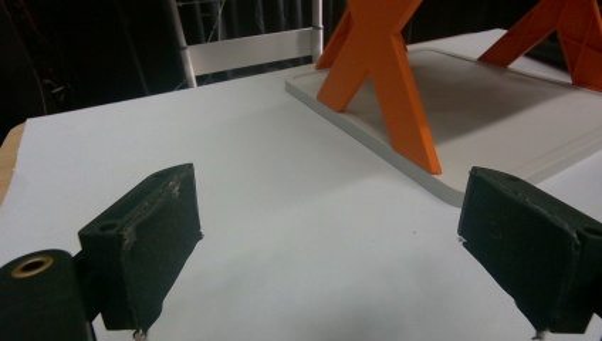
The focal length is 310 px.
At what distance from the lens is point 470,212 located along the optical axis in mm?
94

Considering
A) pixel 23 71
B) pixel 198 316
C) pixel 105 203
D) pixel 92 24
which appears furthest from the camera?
pixel 92 24

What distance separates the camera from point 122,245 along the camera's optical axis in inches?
2.43

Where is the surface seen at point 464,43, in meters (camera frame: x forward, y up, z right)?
(0.502, 0.209, 0.269)

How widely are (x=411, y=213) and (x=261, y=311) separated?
0.333ft

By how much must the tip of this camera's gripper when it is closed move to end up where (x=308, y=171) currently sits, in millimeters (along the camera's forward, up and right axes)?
(108, 7, -4)

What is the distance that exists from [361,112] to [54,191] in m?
0.24

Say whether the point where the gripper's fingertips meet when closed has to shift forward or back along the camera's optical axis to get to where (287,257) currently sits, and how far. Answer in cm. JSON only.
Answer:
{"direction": "forward", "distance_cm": 4.6}

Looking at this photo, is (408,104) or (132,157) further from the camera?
(132,157)

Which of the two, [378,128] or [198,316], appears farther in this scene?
[378,128]

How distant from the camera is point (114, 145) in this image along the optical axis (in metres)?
0.26

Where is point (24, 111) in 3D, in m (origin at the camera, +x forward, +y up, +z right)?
(1.237, 0.240, -1.117)

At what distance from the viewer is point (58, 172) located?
0.763ft

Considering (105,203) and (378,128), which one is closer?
(105,203)

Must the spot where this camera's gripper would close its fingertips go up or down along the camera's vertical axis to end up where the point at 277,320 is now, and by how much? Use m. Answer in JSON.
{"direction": "down", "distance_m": 0.057}

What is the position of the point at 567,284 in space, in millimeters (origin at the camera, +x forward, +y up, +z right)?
(64, -24, 55)

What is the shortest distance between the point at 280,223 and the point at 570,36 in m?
0.34

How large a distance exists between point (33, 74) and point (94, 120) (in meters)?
1.27

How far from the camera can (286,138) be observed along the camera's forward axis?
0.26m

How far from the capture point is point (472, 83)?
32.5cm

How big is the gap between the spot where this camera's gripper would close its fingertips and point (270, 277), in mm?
62

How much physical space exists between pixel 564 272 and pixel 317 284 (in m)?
0.10

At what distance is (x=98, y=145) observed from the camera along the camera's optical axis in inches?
10.41

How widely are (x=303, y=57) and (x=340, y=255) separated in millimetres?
1849

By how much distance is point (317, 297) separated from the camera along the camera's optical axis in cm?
14.0

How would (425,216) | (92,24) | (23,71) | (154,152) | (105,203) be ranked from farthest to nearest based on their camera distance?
(92,24) → (23,71) → (154,152) → (105,203) → (425,216)

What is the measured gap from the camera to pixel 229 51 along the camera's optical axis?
1608mm
